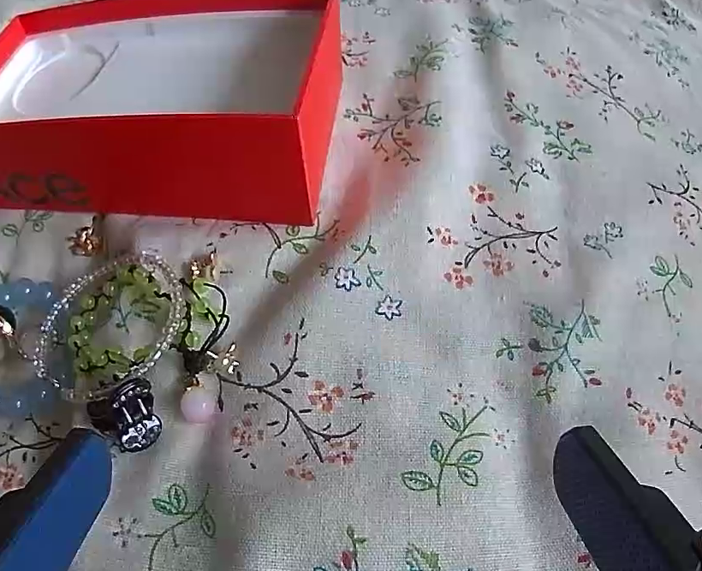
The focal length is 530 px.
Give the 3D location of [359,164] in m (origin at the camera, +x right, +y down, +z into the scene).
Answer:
(0.004, -0.053, 0.229)

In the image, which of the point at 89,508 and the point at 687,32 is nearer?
the point at 89,508

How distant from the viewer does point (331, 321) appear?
184mm

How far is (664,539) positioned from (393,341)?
125 millimetres

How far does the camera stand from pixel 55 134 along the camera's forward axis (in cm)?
17.2

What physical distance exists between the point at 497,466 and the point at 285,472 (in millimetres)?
68

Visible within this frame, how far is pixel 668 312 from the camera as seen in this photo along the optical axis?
189 mm

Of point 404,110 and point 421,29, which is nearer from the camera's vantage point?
point 404,110

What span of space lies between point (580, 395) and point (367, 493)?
0.273ft

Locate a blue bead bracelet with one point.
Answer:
(7, 392)

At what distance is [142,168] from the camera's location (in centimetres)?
18.5

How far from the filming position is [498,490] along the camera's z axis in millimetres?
153

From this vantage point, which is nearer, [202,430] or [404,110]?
[202,430]

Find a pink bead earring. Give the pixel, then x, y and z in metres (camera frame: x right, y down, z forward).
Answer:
(197, 407), at (-0.051, 0.041, 0.167)

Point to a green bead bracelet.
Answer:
[114,324]

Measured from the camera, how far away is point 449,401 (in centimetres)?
17.2

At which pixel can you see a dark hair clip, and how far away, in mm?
(131, 419), 153 mm

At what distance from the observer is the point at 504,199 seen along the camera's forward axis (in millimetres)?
219

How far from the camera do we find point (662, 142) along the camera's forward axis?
0.241 metres

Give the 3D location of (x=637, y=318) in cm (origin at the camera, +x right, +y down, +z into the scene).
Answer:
(11.4, 1.3, 18.8)

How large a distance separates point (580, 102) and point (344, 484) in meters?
0.230
